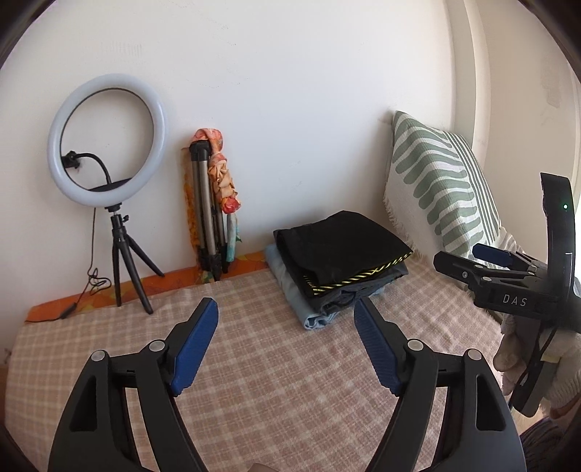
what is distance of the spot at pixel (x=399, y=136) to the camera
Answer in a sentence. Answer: Relative to the camera, the spot at pixel (x=399, y=136) sits at a depth of 563 millimeters.
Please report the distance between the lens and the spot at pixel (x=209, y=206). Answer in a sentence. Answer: The estimated depth of the spot at pixel (x=209, y=206) from the camera is 413 millimeters.
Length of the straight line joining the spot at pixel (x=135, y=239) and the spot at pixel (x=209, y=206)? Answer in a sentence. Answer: The segment joining the spot at pixel (x=135, y=239) and the spot at pixel (x=209, y=206) has a length of 207 millimeters.
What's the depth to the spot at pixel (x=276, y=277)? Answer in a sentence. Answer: The camera sees the spot at pixel (x=276, y=277) at a depth of 477 millimeters.
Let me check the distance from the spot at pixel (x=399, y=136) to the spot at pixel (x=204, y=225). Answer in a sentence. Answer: The 3D distance between the spot at pixel (x=399, y=136) and the spot at pixel (x=204, y=225) comes to 599 millimeters.
